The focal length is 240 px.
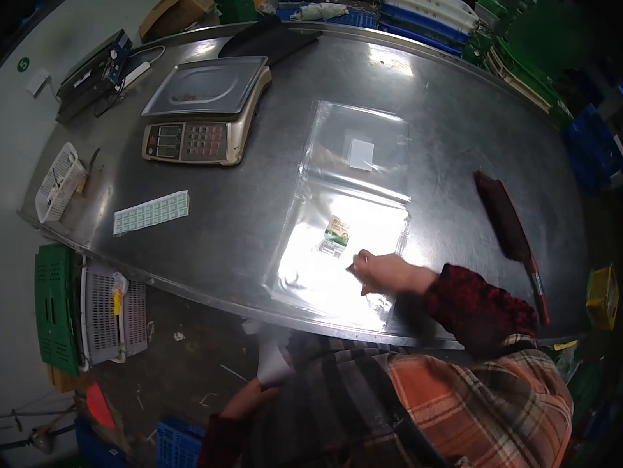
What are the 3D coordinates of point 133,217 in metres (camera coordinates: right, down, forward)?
(-0.493, -0.049, 0.528)

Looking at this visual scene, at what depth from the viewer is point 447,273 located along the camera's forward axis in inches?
13.41

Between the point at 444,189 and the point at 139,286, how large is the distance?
1.581 m

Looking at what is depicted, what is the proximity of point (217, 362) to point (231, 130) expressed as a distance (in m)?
1.159

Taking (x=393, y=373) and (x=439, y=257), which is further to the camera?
(x=439, y=257)

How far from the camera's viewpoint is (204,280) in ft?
1.654

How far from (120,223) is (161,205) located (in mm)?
152

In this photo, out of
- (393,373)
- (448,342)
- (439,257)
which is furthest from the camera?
(439,257)

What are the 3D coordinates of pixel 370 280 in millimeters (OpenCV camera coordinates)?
(114, 89, 446)

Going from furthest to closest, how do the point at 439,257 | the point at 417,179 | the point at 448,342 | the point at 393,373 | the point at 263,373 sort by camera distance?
the point at 417,179 → the point at 439,257 → the point at 448,342 → the point at 263,373 → the point at 393,373

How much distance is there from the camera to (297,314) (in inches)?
18.60

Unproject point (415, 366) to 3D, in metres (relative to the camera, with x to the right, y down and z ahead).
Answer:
(0.120, 0.148, 0.222)

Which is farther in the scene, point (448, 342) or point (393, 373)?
point (448, 342)

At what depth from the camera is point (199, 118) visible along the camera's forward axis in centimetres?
51.1

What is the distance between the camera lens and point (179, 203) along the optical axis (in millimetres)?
539

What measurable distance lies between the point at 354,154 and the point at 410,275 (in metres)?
0.330

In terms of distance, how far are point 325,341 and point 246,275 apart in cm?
22.0

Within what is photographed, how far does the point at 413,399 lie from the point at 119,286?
1338mm

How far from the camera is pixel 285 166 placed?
0.567 m

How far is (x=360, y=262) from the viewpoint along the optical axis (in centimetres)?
45.4

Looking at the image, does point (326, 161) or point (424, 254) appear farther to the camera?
point (326, 161)

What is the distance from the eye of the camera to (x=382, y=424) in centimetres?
15.8

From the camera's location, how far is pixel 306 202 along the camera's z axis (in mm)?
540
